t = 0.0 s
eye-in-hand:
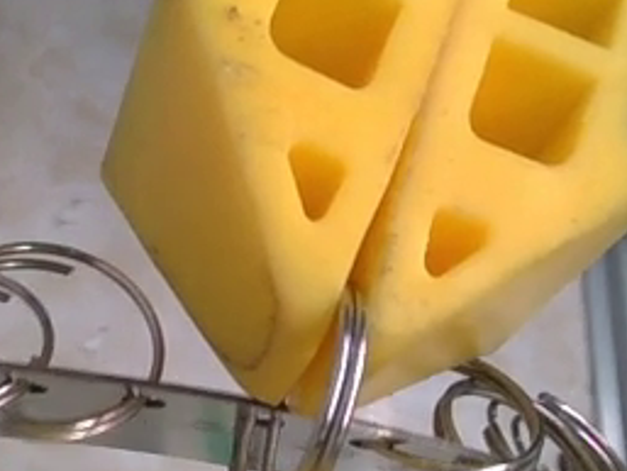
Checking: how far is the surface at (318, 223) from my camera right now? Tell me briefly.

Roughly 78 millimeters.

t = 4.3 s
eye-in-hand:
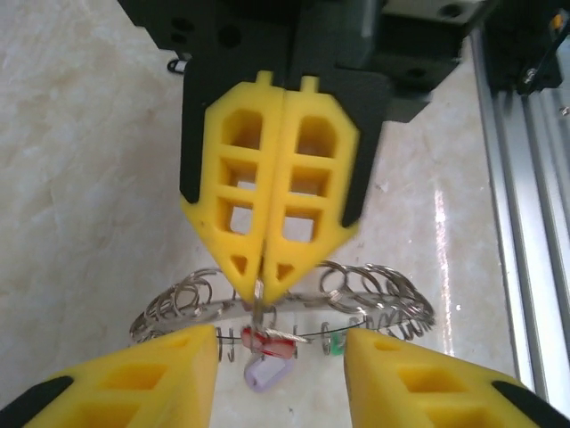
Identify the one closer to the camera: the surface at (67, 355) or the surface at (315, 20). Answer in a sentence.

It looks like the surface at (315, 20) is nearer.

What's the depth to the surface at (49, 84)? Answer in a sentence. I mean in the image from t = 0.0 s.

It's roughly 373 millimeters from the lens.

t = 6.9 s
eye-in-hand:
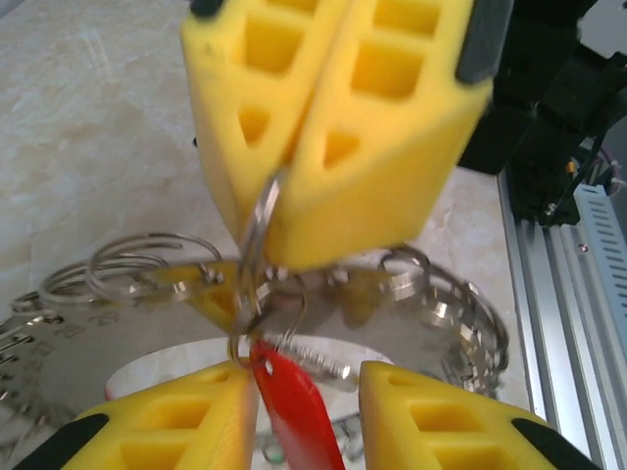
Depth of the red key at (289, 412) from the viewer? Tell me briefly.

83 millimeters.

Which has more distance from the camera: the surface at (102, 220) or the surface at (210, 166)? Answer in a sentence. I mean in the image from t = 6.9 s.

The surface at (102, 220) sits farther back.

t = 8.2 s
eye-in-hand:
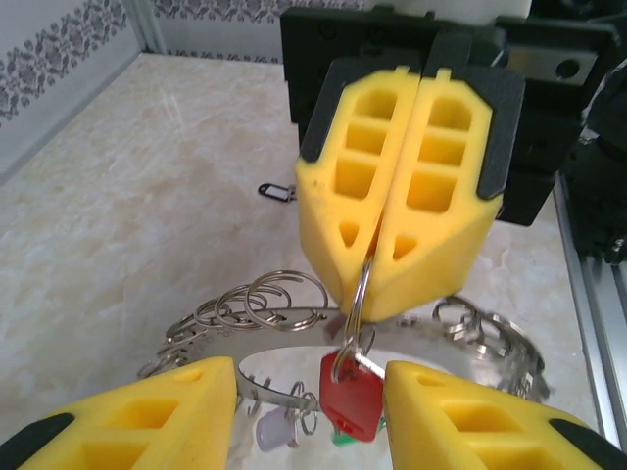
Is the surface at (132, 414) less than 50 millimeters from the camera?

no

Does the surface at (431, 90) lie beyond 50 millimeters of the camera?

yes

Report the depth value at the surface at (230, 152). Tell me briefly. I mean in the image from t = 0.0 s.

Roughly 79 millimeters.

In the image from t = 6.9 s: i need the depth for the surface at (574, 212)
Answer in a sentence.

I'd estimate 415 millimeters.

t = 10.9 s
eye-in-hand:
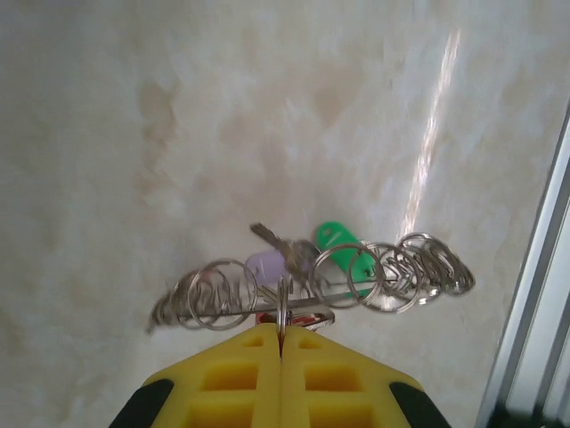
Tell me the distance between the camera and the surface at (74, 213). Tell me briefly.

Around 242 millimeters.

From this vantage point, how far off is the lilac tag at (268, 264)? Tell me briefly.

248 millimeters.

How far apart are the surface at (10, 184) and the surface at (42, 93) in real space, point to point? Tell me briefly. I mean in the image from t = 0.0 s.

approx 46 millimeters

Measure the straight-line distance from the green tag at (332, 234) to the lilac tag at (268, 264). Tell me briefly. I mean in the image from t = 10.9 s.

~49 millimeters

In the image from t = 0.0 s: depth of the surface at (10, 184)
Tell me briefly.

Approximately 343 millimeters.

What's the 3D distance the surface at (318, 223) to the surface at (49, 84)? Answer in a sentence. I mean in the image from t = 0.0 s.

It comes to 318 millimeters.

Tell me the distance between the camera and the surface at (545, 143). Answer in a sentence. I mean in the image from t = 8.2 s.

It's about 129 millimeters away.

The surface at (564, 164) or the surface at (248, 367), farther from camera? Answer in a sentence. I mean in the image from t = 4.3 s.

The surface at (564, 164) lies farther out.

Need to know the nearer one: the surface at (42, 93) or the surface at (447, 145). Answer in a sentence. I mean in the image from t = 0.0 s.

The surface at (447, 145) is nearer.

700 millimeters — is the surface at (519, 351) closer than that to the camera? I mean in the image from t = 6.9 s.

yes

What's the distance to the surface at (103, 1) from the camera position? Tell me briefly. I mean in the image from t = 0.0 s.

Roughly 406 millimeters from the viewpoint.

